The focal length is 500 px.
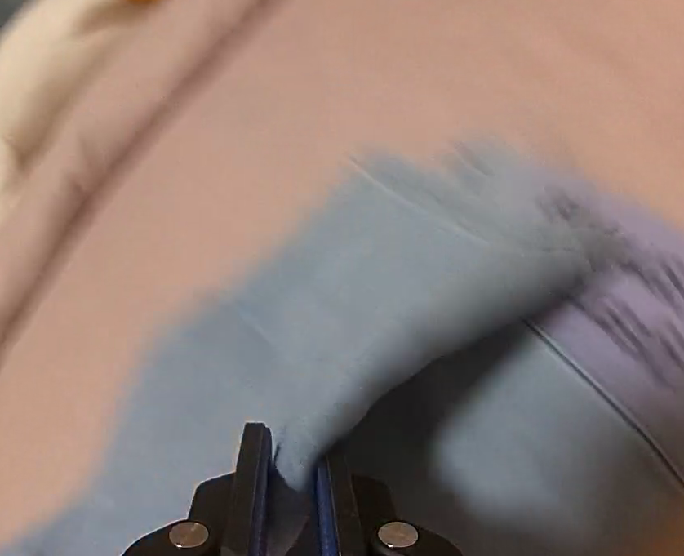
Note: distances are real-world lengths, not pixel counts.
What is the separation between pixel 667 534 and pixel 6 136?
749mm

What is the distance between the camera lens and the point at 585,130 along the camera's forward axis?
159 mm

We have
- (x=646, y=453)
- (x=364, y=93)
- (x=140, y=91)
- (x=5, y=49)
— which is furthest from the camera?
(x=5, y=49)

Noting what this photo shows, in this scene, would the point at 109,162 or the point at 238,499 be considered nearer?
the point at 238,499

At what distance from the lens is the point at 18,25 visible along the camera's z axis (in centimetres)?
53.4

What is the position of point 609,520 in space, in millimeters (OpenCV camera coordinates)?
(63, 55, 95)

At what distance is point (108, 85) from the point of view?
457mm

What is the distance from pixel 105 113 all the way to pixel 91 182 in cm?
7.4

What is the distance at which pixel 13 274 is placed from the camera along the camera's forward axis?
469mm

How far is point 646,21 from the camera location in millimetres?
164

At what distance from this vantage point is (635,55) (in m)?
0.160

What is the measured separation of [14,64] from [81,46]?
99mm

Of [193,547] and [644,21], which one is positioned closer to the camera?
[193,547]

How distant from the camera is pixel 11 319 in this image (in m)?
0.485

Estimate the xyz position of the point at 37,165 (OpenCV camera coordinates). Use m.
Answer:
(-0.322, -0.126, 0.460)

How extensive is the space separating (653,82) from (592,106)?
0.090ft

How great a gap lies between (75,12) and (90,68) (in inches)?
3.35

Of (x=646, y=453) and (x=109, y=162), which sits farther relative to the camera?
(x=109, y=162)

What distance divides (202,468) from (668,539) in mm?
143

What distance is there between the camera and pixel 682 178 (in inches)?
5.11

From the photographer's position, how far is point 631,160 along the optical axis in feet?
0.472

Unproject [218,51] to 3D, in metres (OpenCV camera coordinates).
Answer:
(-0.118, -0.226, 0.455)

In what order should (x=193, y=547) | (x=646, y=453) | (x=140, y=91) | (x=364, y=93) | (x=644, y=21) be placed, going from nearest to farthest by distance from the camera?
(x=193, y=547), (x=646, y=453), (x=644, y=21), (x=364, y=93), (x=140, y=91)
